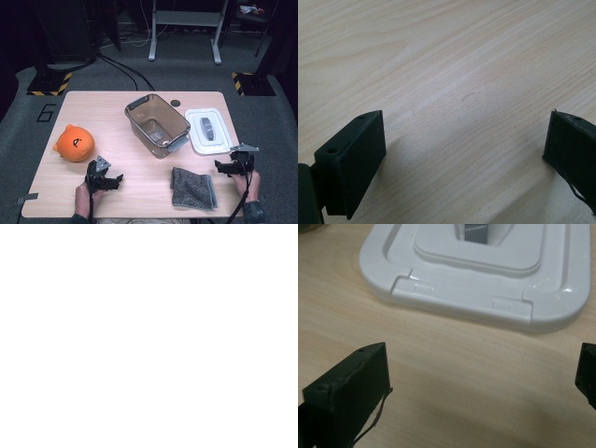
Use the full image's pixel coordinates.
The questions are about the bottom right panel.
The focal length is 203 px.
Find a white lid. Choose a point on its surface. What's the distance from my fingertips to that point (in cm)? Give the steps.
Where the fingertips would meet: pixel (480, 347), depth ≈ 11.2 cm
White lid: pixel (477, 294), depth ≈ 13.6 cm
Forward = object depth − fingertip depth = 13.6 − 11.2 = 2.4 cm
Right of the fingertips ≈ 0.0 cm
Down from the fingertips ≈ -3.4 cm
Distance = √(forward² + right² + down²) = √(2.4² + 0.0² + (-3.4)²) = 4.2 cm
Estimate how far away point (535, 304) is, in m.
0.130
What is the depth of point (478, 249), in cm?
15.5
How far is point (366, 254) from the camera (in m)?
0.149
